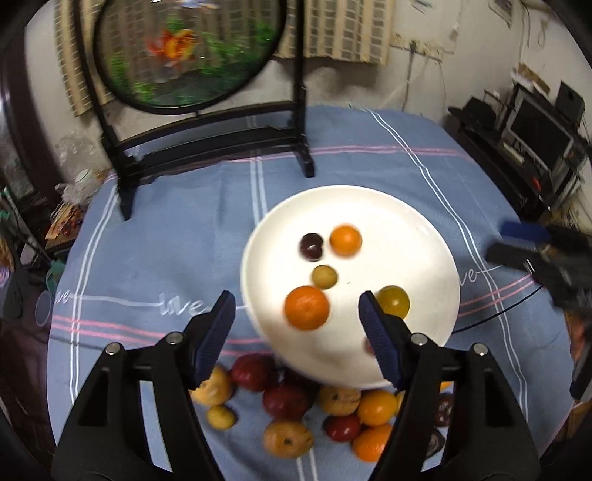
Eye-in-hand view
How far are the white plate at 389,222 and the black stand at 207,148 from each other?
around 12.6 inches

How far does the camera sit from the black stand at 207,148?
around 14.1 inches

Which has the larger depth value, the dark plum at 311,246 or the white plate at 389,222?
the white plate

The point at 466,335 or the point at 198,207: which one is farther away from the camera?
the point at 198,207

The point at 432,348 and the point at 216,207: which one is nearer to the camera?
the point at 432,348

